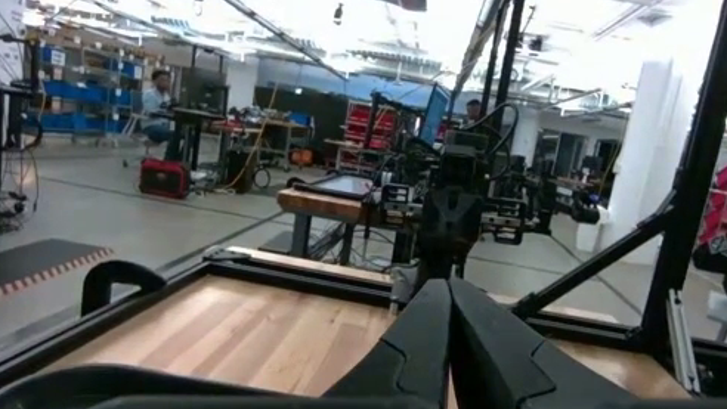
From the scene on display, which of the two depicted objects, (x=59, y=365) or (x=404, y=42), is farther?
(x=404, y=42)

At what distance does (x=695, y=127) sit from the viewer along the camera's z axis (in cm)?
66.3

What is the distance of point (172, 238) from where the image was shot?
389.1 cm

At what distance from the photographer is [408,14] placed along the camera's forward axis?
213.39 inches

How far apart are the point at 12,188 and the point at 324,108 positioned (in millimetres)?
3230

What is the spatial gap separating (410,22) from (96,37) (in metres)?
3.626

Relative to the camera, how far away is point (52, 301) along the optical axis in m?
2.598

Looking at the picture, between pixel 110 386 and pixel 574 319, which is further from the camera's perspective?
pixel 574 319

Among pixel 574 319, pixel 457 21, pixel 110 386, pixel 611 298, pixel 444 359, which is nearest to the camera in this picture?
pixel 444 359

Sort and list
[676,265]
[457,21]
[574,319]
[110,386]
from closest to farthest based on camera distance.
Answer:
1. [110,386]
2. [676,265]
3. [574,319]
4. [457,21]

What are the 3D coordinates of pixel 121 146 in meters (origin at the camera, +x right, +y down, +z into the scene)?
(-2.903, -0.692, 6.087)

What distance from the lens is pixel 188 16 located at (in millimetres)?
5937

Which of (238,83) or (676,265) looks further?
(238,83)

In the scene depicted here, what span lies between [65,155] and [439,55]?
4526 mm

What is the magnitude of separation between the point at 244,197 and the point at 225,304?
5.093 metres

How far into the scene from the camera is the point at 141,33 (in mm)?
5968

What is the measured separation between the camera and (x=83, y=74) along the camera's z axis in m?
5.723

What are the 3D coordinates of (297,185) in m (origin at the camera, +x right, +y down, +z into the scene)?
(-0.264, -0.078, 2.015)

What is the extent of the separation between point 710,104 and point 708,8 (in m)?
4.452

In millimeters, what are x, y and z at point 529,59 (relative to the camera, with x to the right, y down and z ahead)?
(1841, -1598, 5171)

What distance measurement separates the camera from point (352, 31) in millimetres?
5593

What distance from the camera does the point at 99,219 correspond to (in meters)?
4.165

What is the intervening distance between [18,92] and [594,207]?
4.111 m
